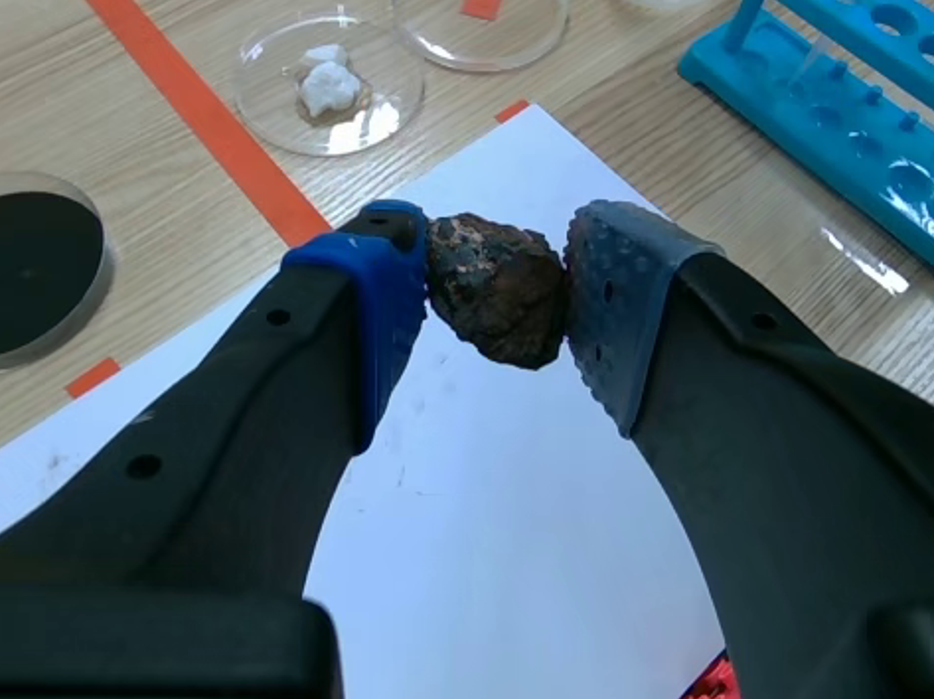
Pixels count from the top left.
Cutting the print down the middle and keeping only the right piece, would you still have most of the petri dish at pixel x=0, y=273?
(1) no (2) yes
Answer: 1
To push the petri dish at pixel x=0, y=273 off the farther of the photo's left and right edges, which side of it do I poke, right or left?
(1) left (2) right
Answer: 1
